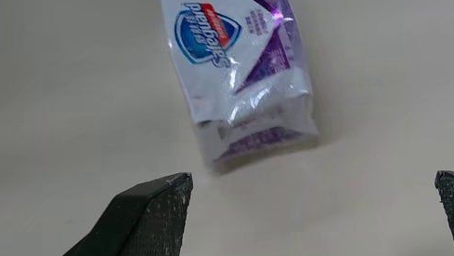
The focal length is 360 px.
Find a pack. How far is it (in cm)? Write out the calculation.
Pixel: (231, 60)
Endpoints: (171, 55), (294, 17)
Size in pixels = sqrt((294 - 171)**2 + (55 - 17)**2) = 129 px
Real size ~ 5.7 cm
Distance = focal length * real size / size in pixels = 360 * 5.7 / 129 = 15.9 cm
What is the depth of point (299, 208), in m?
0.159
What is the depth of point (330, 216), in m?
0.155
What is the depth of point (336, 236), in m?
0.149
